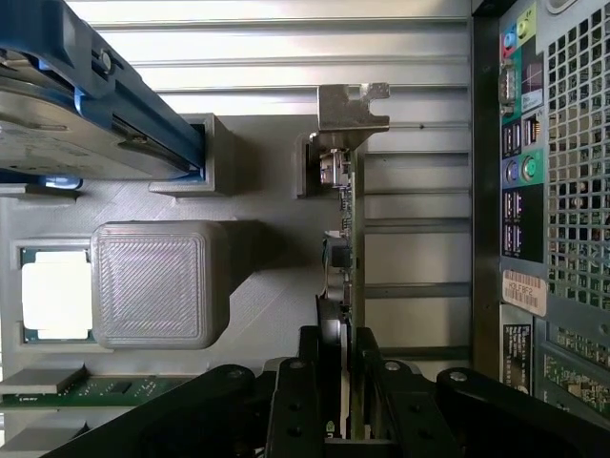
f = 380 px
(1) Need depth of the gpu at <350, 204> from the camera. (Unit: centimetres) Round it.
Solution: The gpu at <350, 204> lies at roughly 14 centimeters from the camera.
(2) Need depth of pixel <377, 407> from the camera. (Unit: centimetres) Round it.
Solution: Pixel <377, 407> lies at roughly 10 centimeters from the camera.
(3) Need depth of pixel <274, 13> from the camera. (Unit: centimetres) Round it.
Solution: Pixel <274, 13> lies at roughly 23 centimeters from the camera.
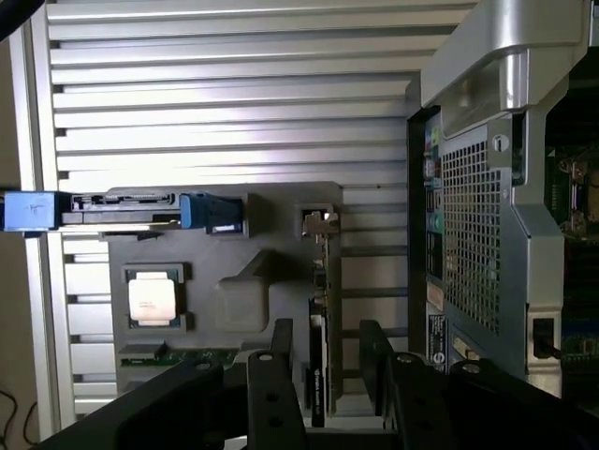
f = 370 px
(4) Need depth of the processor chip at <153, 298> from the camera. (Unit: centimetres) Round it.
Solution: The processor chip at <153, 298> lies at roughly 33 centimeters from the camera.
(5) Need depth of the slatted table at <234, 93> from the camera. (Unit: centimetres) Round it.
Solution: The slatted table at <234, 93> lies at roughly 34 centimeters from the camera.
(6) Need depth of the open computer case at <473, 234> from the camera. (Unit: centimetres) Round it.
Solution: The open computer case at <473, 234> lies at roughly 23 centimeters from the camera.
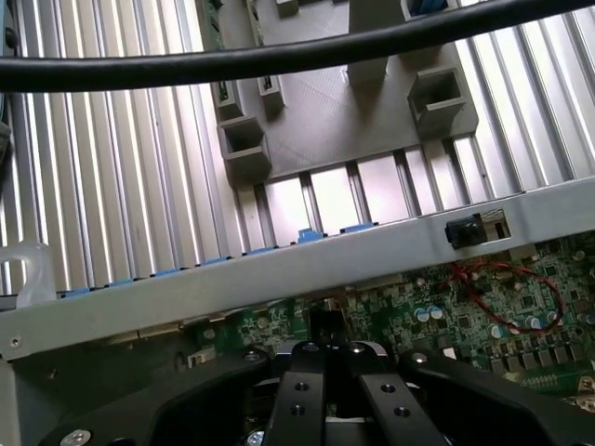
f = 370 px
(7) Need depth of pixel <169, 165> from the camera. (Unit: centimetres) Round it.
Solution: Pixel <169, 165> lies at roughly 32 centimeters from the camera.
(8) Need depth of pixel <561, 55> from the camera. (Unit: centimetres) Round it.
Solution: Pixel <561, 55> lies at roughly 29 centimeters from the camera.
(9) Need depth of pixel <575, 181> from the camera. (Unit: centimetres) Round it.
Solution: Pixel <575, 181> lies at roughly 12 centimeters from the camera.
